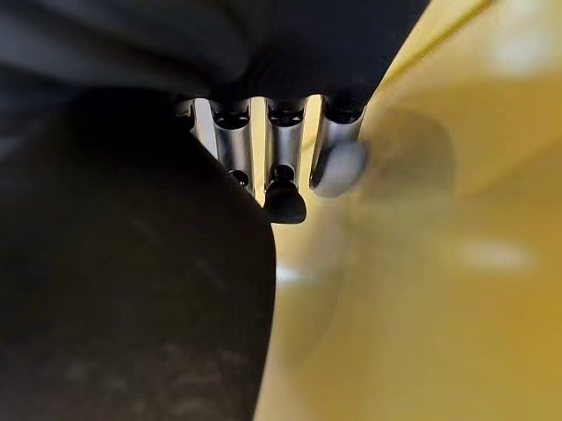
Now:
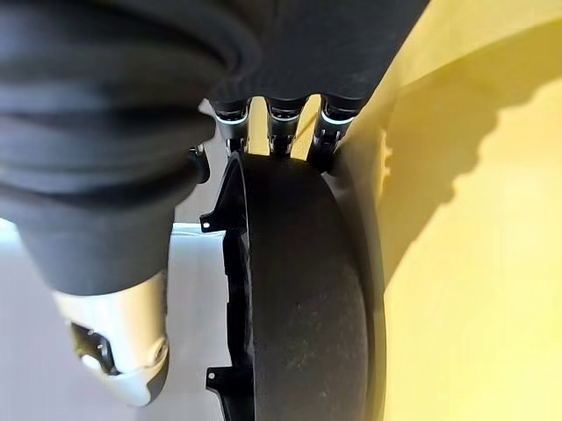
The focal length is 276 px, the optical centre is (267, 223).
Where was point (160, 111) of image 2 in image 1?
on the gripper
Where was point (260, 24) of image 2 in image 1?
on the gripper
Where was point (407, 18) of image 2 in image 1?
on the gripper
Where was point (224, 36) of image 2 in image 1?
on the gripper
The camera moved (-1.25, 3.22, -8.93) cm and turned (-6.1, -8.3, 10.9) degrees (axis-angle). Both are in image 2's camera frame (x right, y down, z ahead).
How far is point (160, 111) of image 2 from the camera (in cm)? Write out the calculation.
In image 1: it moves with the camera, so can't triangulate
Estimated depth ~ 6.4 cm
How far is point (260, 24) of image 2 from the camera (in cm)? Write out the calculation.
In image 1: it moves with the camera, so can't triangulate
Estimated depth ~ 7.1 cm
